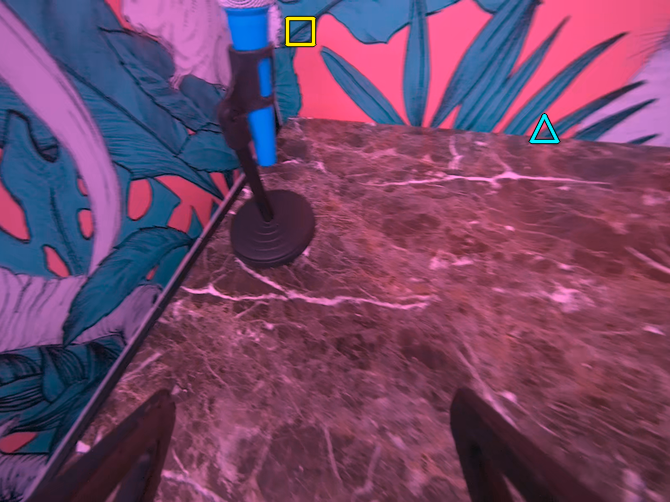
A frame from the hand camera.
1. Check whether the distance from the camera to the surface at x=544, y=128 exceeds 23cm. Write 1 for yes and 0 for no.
1
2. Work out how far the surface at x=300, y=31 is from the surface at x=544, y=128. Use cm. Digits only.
37.8
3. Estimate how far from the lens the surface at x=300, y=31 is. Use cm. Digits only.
41.4
